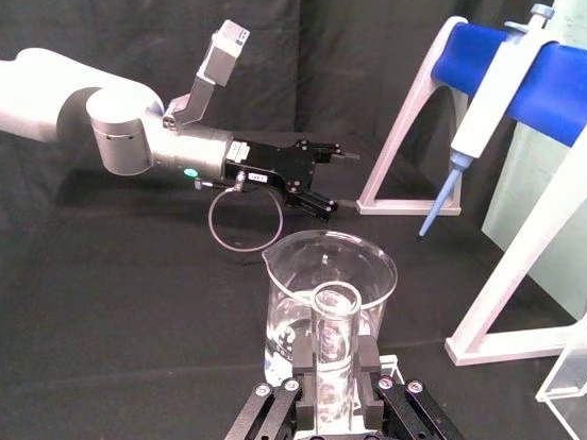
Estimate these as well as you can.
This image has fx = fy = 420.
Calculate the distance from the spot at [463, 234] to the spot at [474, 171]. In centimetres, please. 39.3 cm.
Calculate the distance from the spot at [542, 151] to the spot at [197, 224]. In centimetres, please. 71.3 cm.
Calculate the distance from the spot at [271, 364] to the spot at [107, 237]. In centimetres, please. 29.2 cm.
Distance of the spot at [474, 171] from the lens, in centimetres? 93.6 cm.
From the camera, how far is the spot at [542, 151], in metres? 0.840 m.
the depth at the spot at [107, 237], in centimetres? 51.2 cm.
